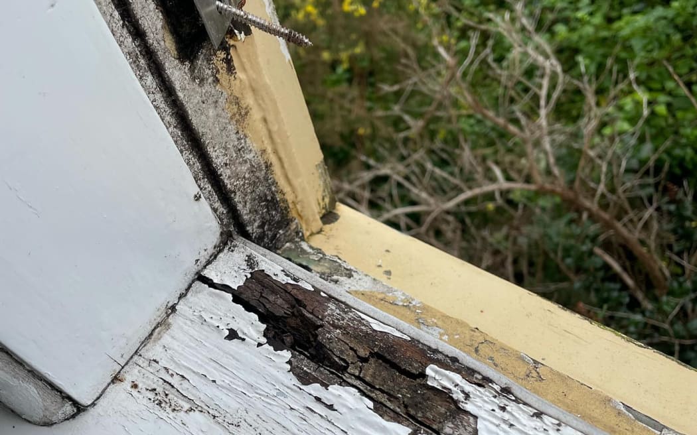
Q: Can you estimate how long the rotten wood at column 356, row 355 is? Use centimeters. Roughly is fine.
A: about 14 cm
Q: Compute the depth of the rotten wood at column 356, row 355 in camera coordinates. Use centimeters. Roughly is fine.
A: about 26 cm
